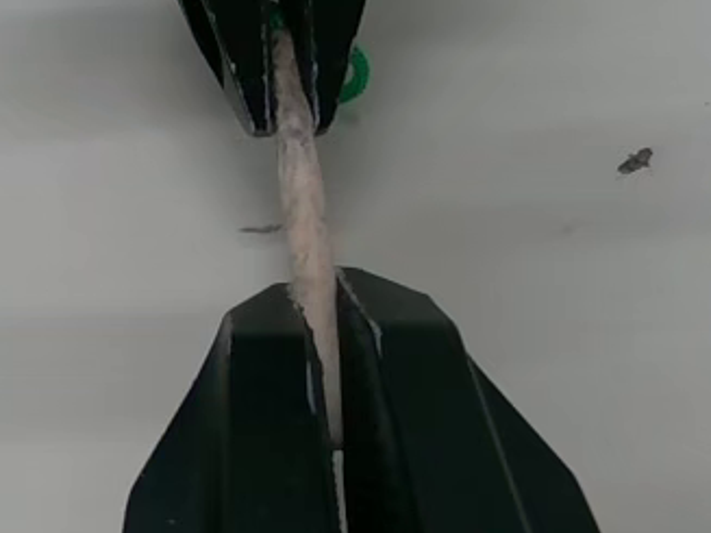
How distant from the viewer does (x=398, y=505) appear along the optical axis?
0.211ft

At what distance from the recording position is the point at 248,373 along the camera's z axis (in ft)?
0.234

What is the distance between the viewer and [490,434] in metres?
0.070

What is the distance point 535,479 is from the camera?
69 mm

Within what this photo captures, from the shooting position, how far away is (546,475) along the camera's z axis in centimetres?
7.0

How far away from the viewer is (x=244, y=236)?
0.125 m

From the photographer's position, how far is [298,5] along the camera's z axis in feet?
0.335

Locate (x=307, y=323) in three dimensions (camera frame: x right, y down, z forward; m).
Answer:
(-0.005, 0.006, 0.088)

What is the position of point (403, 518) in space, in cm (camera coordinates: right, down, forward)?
(0.3, 1.8, 6.4)

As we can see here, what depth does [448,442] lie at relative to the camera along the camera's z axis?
0.068 metres

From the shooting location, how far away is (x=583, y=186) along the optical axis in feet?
0.448
